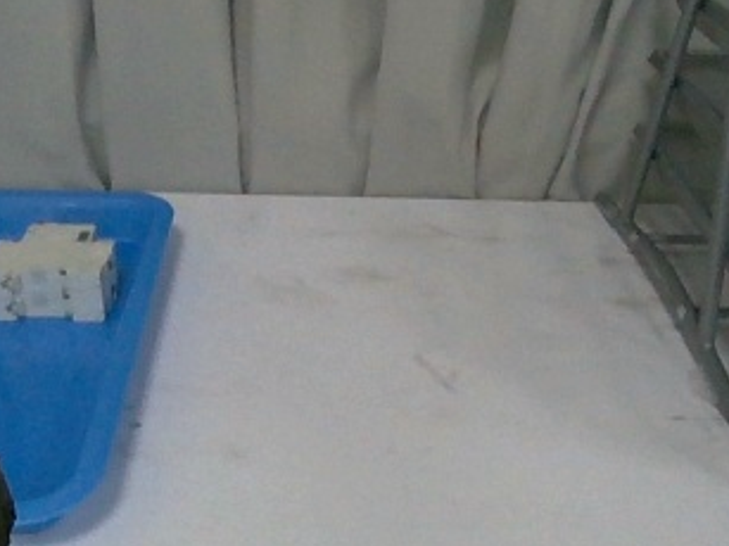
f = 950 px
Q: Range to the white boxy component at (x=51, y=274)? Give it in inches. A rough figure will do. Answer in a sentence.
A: Its depth is about 23 in.
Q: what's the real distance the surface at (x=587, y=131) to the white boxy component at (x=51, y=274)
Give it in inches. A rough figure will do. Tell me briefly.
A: About 16 in, straight-line.
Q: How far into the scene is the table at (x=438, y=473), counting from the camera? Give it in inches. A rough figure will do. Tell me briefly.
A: About 19 in.
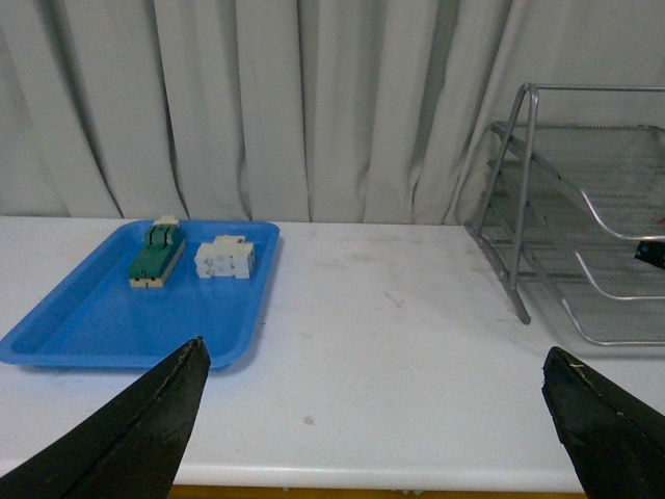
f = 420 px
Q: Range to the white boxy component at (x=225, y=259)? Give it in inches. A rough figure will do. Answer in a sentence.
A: Its depth is about 23 in.
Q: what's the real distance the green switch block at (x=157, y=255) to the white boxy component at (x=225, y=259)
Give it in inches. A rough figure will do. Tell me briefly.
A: About 4 in, straight-line.
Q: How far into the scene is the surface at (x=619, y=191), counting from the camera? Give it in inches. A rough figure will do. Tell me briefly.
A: About 27 in.
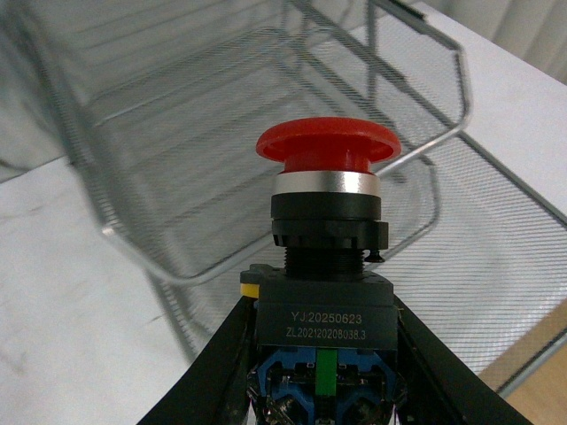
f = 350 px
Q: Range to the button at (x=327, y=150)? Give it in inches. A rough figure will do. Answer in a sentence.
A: Its depth is about 3 in.
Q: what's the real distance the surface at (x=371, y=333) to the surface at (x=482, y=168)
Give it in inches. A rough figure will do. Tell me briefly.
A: About 10 in, straight-line.
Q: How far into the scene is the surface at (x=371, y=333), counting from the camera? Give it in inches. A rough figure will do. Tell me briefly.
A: About 3 in.
